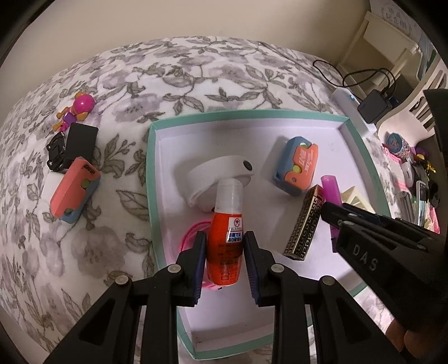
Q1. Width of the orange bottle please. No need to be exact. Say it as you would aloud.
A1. two centimetres

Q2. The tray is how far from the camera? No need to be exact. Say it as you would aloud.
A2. thirteen centimetres

